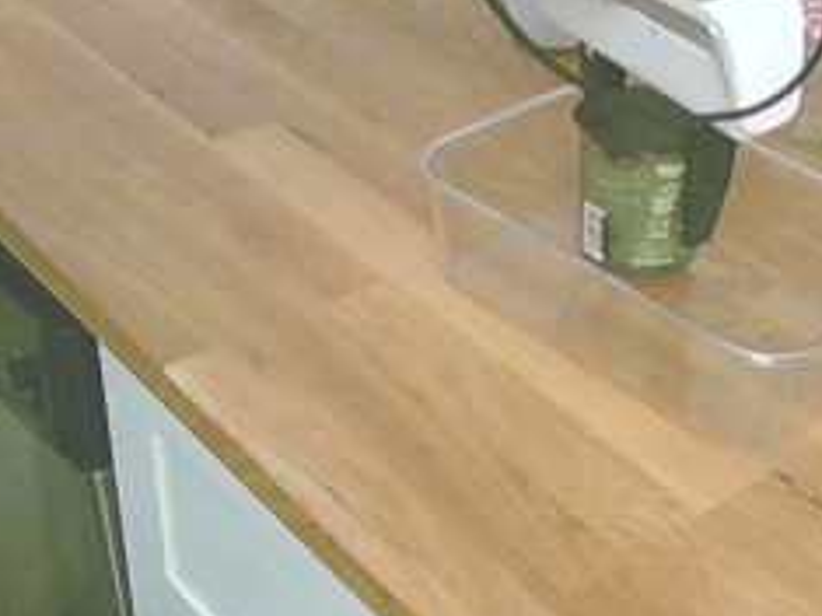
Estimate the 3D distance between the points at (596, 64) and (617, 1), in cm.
6.3
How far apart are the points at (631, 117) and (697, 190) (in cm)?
8.7
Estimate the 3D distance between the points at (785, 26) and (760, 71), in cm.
2.4
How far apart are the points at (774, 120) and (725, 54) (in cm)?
4.6
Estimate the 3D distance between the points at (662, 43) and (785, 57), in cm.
7.3
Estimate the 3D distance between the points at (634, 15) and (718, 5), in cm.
8.6
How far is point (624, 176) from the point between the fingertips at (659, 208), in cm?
3.6
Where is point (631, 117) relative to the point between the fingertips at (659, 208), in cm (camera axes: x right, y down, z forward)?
-1.7, -5.4, -0.2
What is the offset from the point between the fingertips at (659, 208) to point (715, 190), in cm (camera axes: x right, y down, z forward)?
2.7, -0.3, -5.4
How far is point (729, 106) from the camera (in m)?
0.682
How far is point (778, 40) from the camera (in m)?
0.662
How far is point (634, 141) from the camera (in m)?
0.828
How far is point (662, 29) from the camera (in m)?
0.707
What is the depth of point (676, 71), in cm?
71.1
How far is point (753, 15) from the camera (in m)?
0.652
